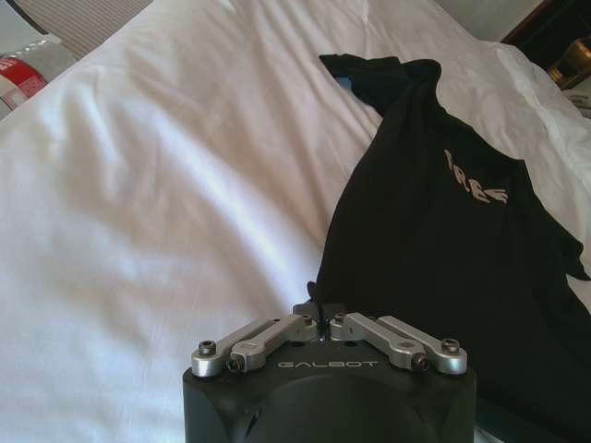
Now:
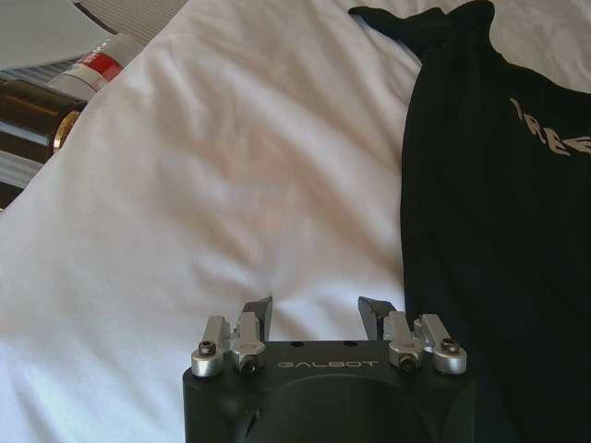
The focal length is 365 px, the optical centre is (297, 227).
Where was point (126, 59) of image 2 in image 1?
[52, 72]
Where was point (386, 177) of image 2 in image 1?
[308, 249]
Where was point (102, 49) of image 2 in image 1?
[22, 55]
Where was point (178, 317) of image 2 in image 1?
[52, 418]
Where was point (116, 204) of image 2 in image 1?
out of view
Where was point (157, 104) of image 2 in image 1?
[68, 153]
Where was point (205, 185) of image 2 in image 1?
[109, 255]
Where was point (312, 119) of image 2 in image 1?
[241, 181]
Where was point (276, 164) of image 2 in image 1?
[194, 232]
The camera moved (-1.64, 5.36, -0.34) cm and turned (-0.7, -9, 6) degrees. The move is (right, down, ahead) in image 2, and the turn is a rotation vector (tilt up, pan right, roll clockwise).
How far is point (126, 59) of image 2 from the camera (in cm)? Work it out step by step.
In image 1: (52, 72)
Lens distortion: small
Corrected for the turn = (52, 72) rotated by (0.7, 9, -6) degrees = (114, 102)
Parallax in y = 102 − 59 = 43 px
Pixels from centre = 102 − 227 = -125 px
Depth = (focal length × move down − pixels from centre × move ahead) ÷ parallax = (365 × 5.36 − (-125) × (-0.34)) ÷ 43 = (1956.4 − 42.5) ÷ 43 = 1913.9 ÷ 43 = 44.5 cm
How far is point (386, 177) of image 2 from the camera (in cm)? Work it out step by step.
In image 1: (308, 249)
Lens distortion: small
Corrected for the turn = (308, 249) rotated by (0.7, 9, -6) degrees = (368, 241)
Parallax in y = 241 − 177 = 64 px
Pixels from centre = 241 − 227 = 14 px
Depth = (focal length × move down − pixels from centre × move ahead) ÷ parallax = (365 × 5.36 − 14 × (-0.34)) ÷ 64 = (1956.4 − (-4.76)) ÷ 64 = 1961.16 ÷ 64 = 30.6 cm
